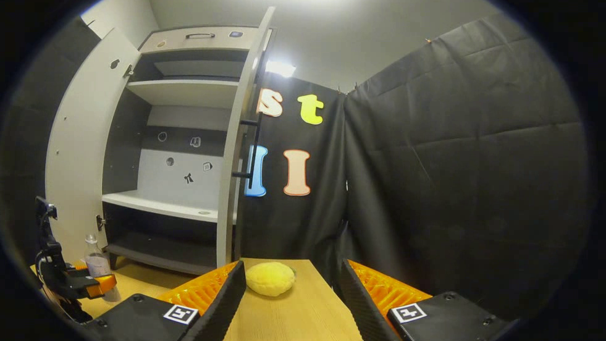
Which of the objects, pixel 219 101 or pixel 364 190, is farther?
pixel 364 190

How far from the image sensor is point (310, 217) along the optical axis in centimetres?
115.7

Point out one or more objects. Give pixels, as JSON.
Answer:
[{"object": "bottle", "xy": [96, 258]}]

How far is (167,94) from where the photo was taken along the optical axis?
0.56 meters

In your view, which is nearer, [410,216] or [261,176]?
[410,216]

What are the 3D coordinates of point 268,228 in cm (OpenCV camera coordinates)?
(-19.5, 37.2, 106.8)

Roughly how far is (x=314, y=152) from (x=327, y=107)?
369mm

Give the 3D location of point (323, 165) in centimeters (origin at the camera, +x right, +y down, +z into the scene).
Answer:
(12.5, -3.7, 120.9)

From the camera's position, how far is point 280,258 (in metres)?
1.08

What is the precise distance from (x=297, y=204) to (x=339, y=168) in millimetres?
355

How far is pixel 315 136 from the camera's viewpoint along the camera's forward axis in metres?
1.20

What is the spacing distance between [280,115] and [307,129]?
0.615 ft

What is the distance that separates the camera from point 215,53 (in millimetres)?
550

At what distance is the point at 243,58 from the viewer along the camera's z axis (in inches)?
23.60

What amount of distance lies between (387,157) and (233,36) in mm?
891

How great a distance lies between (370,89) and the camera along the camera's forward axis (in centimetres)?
102.9

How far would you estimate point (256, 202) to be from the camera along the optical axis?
3.421 feet

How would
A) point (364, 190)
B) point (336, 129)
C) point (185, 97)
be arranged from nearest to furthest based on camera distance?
point (185, 97) → point (364, 190) → point (336, 129)
